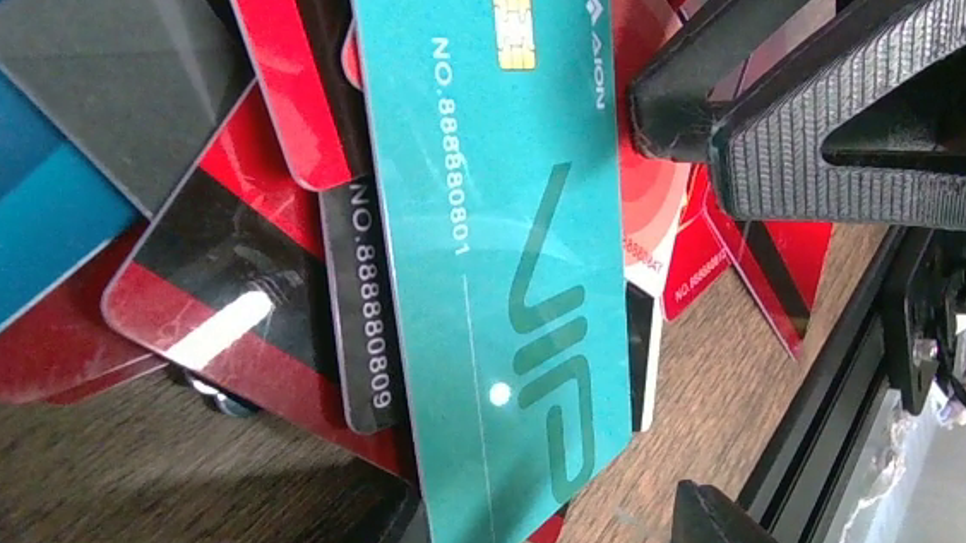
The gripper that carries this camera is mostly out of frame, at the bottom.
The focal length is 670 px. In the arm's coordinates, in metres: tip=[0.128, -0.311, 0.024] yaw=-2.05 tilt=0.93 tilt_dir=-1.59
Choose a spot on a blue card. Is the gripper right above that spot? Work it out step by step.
Blue card: at (57, 208)
Where the gripper would land: (511, 512)
Offset right in the image ≈ -0.053 m
Offset up in the image ≈ 0.044 m
Image right, in the arm's axes = (cos(yaw), sin(yaw)) = (cos(-2.05), sin(-2.05)) = (-0.461, -0.887)
Image up, in the arm's axes = (-sin(yaw), cos(yaw)) = (0.887, -0.461)
Move = offset right · image right + offset up · image up = -0.053 · (-0.461, -0.887) + 0.044 · (0.887, -0.461) = (0.063, 0.027) m
Target = tip + move = (0.128, -0.311) + (0.063, 0.027) = (0.191, -0.284) m
Distance to move = √(0.063² + 0.027²) = 0.069 m
Lined up (within 0.02 m)? 0.069 ≥ 0.02, so no
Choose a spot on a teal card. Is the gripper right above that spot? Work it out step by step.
Teal card: at (483, 41)
Where the gripper would land: (511, 512)
Offset right in the image ≈ -0.008 m
Offset up in the image ≈ 0.067 m
Image right, in the arm's axes = (cos(yaw), sin(yaw)) = (cos(-2.05), sin(-2.05)) = (-0.461, -0.887)
Image up, in the arm's axes = (-sin(yaw), cos(yaw)) = (0.887, -0.461)
Move = offset right · image right + offset up · image up = -0.008 · (-0.461, -0.887) + 0.067 · (0.887, -0.461) = (0.063, -0.024) m
Target = tip + move = (0.128, -0.311) + (0.063, -0.024) = (0.191, -0.335) m
Distance to move = √(0.063² + (-0.024)²) = 0.067 m
Lined up (within 0.02 m)? 0.067 ≥ 0.02, so no
